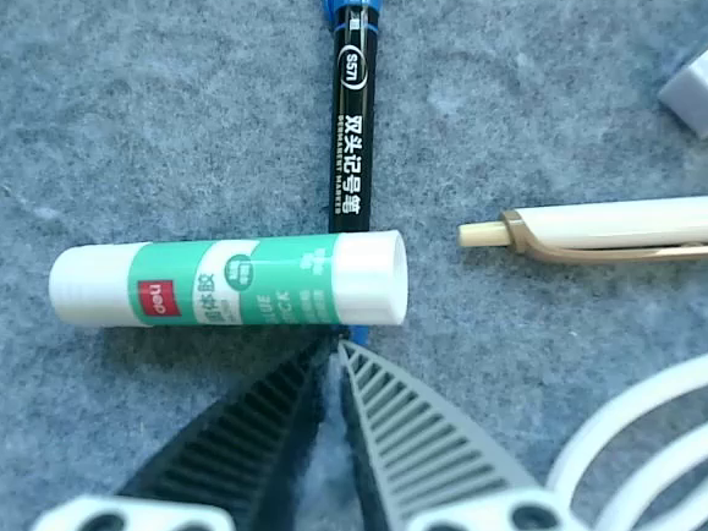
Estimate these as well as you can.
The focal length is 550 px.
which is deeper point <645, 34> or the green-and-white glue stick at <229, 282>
point <645, 34>
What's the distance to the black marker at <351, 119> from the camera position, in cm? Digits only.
13.5
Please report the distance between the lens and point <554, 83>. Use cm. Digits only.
14.0
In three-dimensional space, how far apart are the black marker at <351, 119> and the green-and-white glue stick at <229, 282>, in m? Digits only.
0.050
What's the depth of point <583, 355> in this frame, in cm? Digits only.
13.4
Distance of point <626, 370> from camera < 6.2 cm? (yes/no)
no
